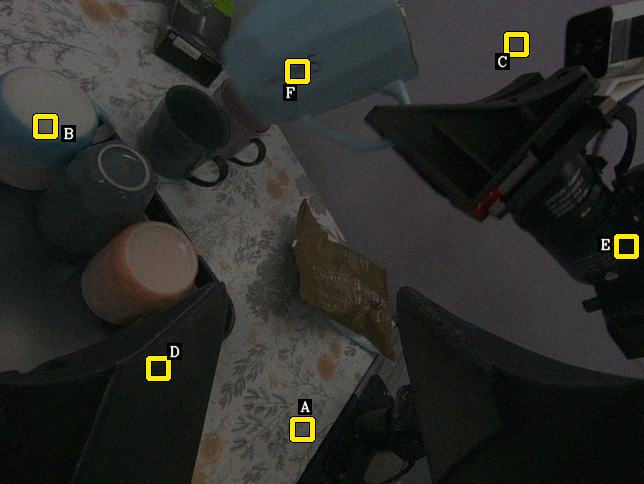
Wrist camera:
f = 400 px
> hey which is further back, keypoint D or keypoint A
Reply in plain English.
Comparing how far keypoint D and keypoint A are from the camera, the farther is keypoint A.
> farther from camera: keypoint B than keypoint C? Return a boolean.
false
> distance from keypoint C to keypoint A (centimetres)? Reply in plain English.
The Euclidean distance from keypoint C to keypoint A measures 62.4 cm.
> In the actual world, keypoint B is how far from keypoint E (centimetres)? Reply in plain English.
Keypoint B and keypoint E are 46.0 cm apart.
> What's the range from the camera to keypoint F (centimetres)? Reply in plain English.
Keypoint F has a depth from the camera of 23.1 cm.
